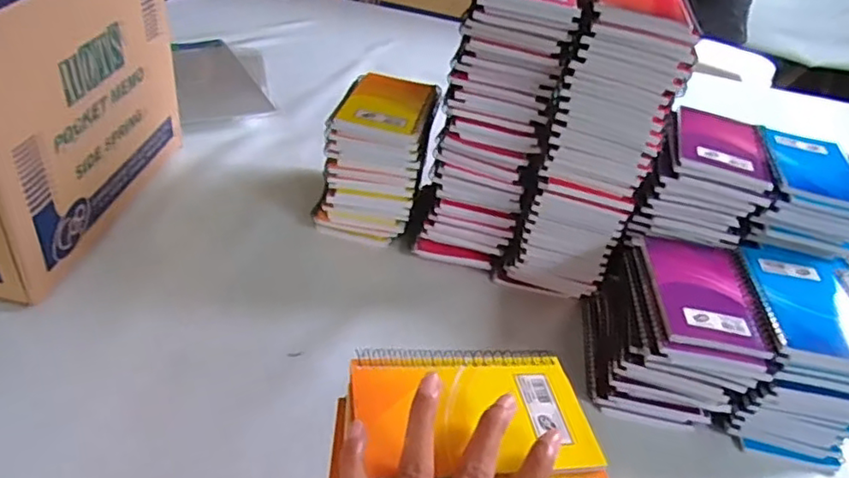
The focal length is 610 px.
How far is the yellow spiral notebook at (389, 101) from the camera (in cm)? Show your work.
Opposite edges: (326, 122), (438, 90)
True size ≈ 12.1 cm
Size in the image = √((438 - 326)² + (122 - 90)²) = 116 px
Distance from the camera = focal length · true size / size in the image = 610 · 12.1 / 116 = 63.6 cm
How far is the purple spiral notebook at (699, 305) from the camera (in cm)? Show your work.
Opposite edges: (642, 240), (772, 356)
True size ≈ 14.8 cm
Size in the image = √((772 - 642)² + (356 - 240)²) = 174 px
Distance from the camera = focal length · true size / size in the image = 610 · 14.8 / 174 = 51.9 cm
